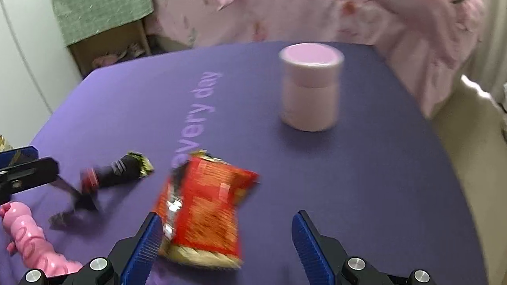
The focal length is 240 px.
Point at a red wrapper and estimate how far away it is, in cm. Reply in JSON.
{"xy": [203, 209], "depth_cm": 14.2}
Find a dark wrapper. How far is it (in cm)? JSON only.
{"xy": [110, 174], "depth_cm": 18.4}
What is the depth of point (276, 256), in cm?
14.0
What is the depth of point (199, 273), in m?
0.139
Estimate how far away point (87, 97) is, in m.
0.343
